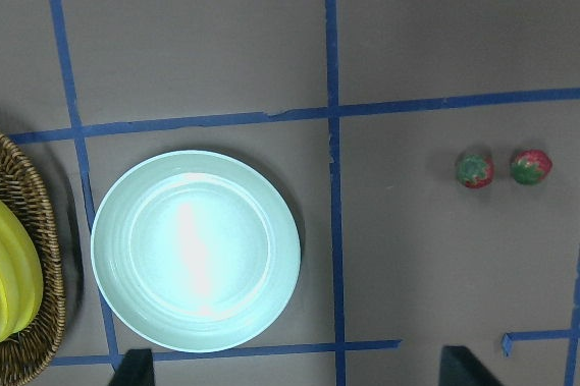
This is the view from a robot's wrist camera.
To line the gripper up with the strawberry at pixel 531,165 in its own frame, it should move 21.9 centimeters to the right and 5.2 centimeters up.
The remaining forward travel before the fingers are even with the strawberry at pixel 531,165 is 27.9 centimeters.
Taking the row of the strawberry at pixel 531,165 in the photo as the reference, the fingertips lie below it.
